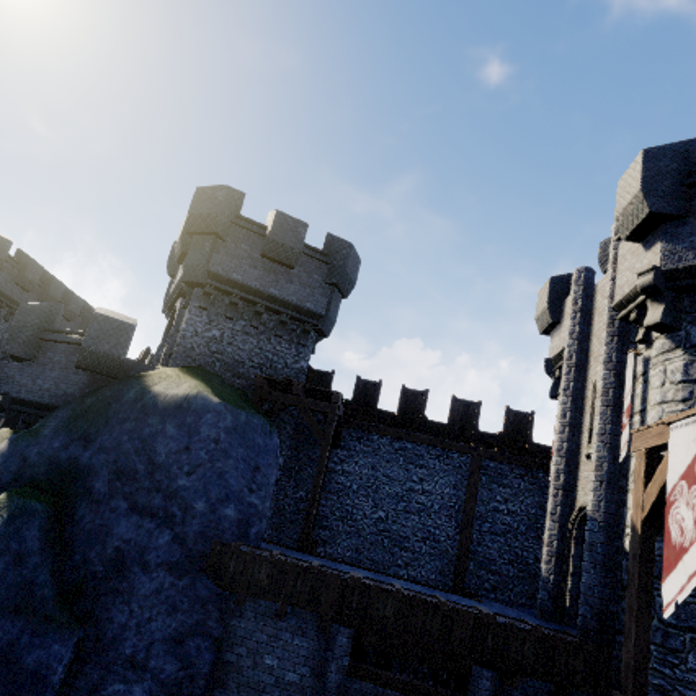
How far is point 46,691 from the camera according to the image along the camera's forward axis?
9507mm

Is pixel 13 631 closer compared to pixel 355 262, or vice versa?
pixel 13 631

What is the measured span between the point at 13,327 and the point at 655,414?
1879 centimetres

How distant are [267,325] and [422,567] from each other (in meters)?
10.3

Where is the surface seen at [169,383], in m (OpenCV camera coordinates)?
(-5.59, 1.10, 15.65)

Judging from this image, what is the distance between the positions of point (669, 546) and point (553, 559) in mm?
8604

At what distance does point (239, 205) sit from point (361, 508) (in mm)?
12157

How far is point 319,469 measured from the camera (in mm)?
16419

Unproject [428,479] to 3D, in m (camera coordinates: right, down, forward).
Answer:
(2.88, 4.88, 19.71)

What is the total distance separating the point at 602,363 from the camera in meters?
14.9

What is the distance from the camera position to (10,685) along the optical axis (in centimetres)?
925

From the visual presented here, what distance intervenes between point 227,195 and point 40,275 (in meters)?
19.3

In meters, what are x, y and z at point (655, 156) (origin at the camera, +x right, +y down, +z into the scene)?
(7.38, -4.65, 13.73)

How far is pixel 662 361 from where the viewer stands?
13.0 metres

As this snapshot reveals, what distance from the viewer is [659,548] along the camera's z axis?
38.1 feet

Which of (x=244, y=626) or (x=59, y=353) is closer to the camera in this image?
(x=244, y=626)

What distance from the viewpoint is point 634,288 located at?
46.0 feet

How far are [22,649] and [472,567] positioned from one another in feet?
46.5

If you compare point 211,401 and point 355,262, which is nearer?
point 211,401

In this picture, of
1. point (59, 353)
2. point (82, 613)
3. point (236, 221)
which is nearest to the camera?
point (82, 613)

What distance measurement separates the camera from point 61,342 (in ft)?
54.5

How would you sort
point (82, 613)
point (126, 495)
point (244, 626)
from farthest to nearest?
point (126, 495) > point (244, 626) > point (82, 613)

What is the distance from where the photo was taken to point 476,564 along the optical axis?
18761 mm
